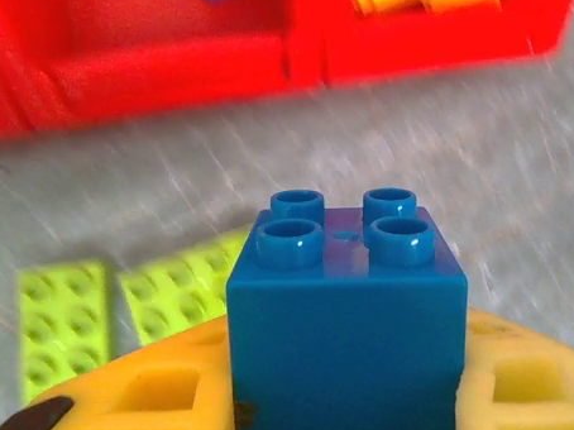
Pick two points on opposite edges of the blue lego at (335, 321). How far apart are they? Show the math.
Real size ≈ 3.2 cm
Endpoints: (229, 321), (465, 321)
Size in pixels = 465 - 229 = 236 px
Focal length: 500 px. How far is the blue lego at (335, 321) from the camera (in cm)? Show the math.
Distance from the camera = focal length · real size / size in pixels = 500 · 3.2 / 236 = 6.8 cm
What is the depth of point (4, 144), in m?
0.22
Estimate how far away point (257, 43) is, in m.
0.20
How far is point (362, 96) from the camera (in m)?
0.26
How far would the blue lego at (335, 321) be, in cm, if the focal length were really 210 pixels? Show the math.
Distance from the camera = focal length · real size / size in pixels = 210 · 3.2 / 236 = 2.8 cm
